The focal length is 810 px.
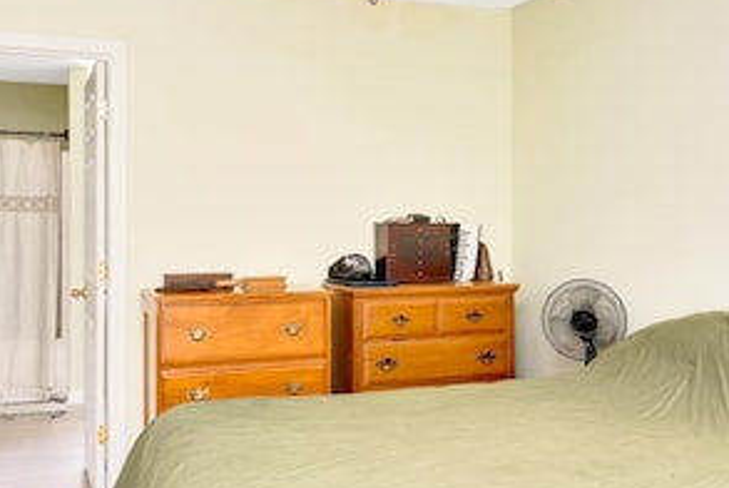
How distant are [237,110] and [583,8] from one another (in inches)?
64.2

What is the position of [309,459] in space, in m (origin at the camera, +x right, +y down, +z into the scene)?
(-0.13, 0.51, 1.93)

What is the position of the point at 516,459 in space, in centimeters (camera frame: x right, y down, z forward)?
(36, 51, 194)

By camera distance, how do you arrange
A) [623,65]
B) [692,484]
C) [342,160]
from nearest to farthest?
1. [692,484]
2. [623,65]
3. [342,160]

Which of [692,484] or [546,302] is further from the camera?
[546,302]

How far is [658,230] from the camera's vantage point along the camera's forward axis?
3.15 metres

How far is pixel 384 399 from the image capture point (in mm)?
2520

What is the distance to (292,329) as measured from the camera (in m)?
3.40

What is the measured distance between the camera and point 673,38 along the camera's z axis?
3053 millimetres

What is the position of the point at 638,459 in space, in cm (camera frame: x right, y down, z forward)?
(65, 51, 194)

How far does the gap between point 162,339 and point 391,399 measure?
1118 millimetres

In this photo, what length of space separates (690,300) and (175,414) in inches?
74.0

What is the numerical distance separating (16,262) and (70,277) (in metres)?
0.39

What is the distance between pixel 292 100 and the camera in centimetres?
382

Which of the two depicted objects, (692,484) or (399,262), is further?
(399,262)

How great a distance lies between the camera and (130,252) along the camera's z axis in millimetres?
3581

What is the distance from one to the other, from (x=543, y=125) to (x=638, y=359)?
1512mm

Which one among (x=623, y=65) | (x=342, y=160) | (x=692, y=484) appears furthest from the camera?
(x=342, y=160)

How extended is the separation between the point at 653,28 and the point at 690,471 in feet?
6.35

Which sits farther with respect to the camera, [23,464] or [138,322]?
[23,464]

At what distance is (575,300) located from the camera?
334cm

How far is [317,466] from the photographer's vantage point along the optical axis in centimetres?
187

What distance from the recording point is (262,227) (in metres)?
3.78
